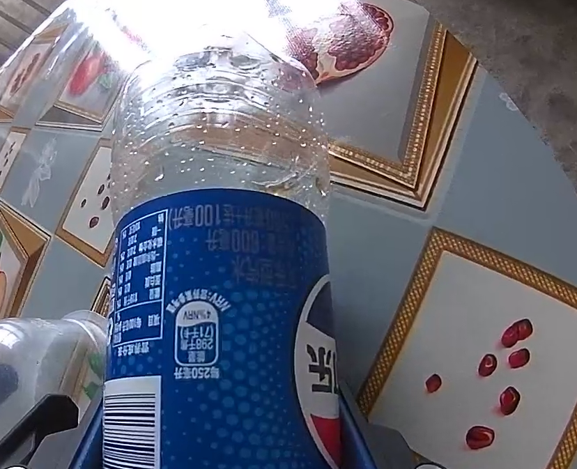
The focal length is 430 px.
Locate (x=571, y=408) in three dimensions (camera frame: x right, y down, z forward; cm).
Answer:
(7.9, 4.2, 9.1)

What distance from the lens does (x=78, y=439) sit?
0.079 metres

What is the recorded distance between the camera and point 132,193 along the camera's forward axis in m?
0.101

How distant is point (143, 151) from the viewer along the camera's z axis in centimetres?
10.4

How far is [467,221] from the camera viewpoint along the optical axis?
0.412 feet

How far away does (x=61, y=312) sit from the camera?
0.206 metres

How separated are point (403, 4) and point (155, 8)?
0.656 feet

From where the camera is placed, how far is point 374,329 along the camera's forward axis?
0.126m

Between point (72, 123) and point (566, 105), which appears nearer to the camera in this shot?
point (72, 123)

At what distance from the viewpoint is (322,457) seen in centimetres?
8.4

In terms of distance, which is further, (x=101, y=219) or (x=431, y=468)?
(x=101, y=219)

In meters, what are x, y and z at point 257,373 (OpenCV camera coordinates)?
(-0.006, 0.027, 0.082)

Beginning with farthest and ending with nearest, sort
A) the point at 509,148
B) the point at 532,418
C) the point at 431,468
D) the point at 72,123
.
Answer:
the point at 72,123
the point at 509,148
the point at 532,418
the point at 431,468

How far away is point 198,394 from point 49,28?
0.543 meters

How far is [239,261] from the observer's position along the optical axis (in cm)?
8.9

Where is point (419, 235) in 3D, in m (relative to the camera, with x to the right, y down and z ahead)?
(0.041, 0.000, 0.131)

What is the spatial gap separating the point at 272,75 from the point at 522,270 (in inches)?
3.55

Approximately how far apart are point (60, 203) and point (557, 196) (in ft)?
0.869

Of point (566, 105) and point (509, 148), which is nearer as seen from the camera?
point (509, 148)

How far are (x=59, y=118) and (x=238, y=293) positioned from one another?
291mm

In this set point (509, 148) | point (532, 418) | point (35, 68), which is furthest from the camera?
point (35, 68)

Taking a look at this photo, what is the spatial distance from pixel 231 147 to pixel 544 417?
4.25 inches

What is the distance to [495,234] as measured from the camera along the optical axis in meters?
0.120
